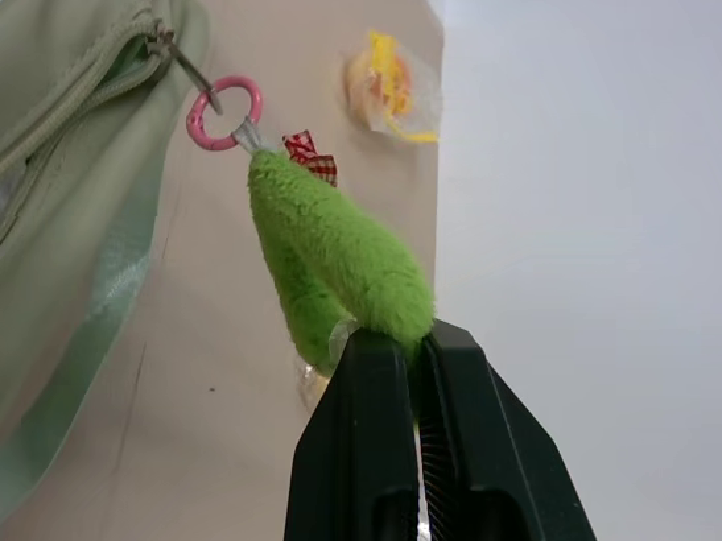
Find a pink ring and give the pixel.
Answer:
(223,110)

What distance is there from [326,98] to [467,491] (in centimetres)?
50.0

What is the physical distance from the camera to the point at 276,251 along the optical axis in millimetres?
115

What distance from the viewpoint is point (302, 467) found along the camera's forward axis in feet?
0.212

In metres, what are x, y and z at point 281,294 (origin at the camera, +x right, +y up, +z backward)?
(-0.018, -0.006, -0.121)

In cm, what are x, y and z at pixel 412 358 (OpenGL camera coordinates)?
(0.8, -1.4, -8.1)

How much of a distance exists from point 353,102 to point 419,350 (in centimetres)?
49.7

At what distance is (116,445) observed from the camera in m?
0.291

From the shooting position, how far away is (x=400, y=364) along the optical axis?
7.4 centimetres

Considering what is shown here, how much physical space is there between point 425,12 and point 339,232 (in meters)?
0.849

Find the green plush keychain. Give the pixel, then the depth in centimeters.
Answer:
[334, 260], 9.2 centimeters

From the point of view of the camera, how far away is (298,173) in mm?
110

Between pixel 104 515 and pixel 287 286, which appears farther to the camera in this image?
pixel 104 515

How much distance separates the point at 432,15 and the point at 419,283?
87.7cm

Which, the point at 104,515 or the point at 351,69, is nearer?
the point at 104,515

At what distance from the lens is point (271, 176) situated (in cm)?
11.0

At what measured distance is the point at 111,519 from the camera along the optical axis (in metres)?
0.284

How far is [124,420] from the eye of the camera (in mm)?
297

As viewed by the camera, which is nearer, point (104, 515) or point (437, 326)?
point (437, 326)
